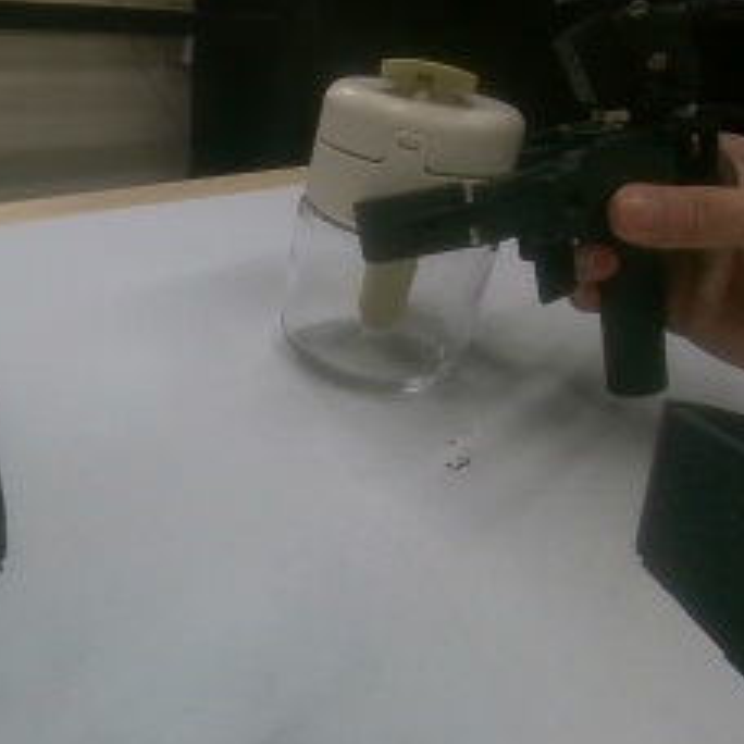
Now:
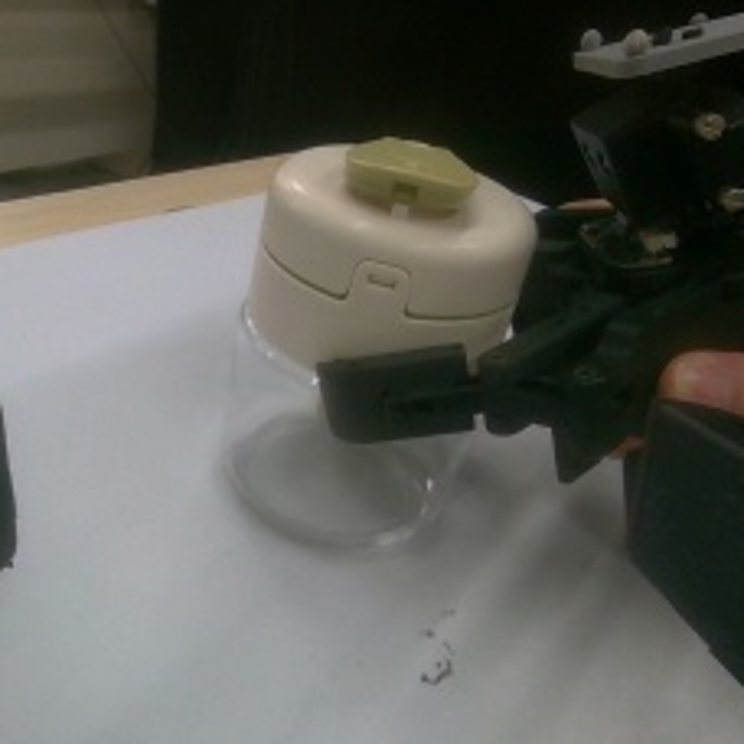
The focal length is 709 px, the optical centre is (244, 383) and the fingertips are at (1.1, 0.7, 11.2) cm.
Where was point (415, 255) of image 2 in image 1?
[433, 125]
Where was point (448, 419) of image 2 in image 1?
[452, 234]
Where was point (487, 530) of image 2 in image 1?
[500, 390]
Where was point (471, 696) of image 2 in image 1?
[485, 476]
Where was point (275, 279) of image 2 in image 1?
[328, 158]
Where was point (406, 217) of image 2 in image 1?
[426, 100]
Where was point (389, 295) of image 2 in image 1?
[414, 156]
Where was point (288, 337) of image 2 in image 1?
[337, 201]
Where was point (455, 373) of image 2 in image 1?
[455, 197]
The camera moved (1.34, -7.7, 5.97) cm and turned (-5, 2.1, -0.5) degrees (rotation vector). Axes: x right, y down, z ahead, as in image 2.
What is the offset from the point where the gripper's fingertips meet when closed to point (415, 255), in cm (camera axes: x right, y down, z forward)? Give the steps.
Match in image 1: (433, 125)
Lens distortion: small
With the camera's turn undone = (433, 125) rotated by (5, -2.1, 0.5) degrees = (414, 57)
Parallax in y = 57 - 255 = -198 px
Pixels from centre = 57 - 383 = -326 px
Depth = (focal length * move down - pixels from centre * move ahead) / parallax = (709 * (-7.7) - (-326) * 5.97) / (-198) = (-5459.3 - (-1946.22)) / (-198) = -3513.08 / (-198) = 17.7 cm
Right of the camera = (x - centre x) * depth / focal length = (415 - 244) * 17.7 / 709 = 4.3 cm
Down from the camera = (y - centre y) * depth / focal length = (255 - 383) * 17.7 / 709 = -3.2 cm
From the fingertips = (right, down, depth) - fingertips = (4.3, -3.2, 17.7) - (1.1, 0.7, 11.2) = (3.2, -3.9, 6.5) cm
If I closed now, would that point be between the fingertips? no
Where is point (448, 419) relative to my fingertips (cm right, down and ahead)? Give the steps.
Match in image 1: (452, 234)
Lens distortion: small
With the camera's turn undone = (452, 234) rotated by (5, -2.1, 0.5) degrees = (430, 172)
Parallax in y = 172 - 419 = -247 px
Pixels from centre = 172 - 383 = -211 px
Depth = (focal length * move down - pixels from centre * move ahead) / parallax = (709 * (-7.7) - (-211) * 5.97) / (-247) = (-5459.3 - (-1259.67)) / (-247) = -4199.63 / (-247) = 17.0 cm
Right of the camera = (x - centre x) * depth / focal length = (448 - 244) * 17.0 / 709 = 4.9 cm
Down from the camera = (y - centre y) * depth / focal length = (419 - 383) * 17.0 / 709 = 0.9 cm
From the fingertips = (right, down, depth) - fingertips = (4.9, 0.9, 17.0) - (1.1, 0.7, 11.2) = (3.8, 0.2, 5.8) cm
If I closed now, would that point be between the fingertips? no
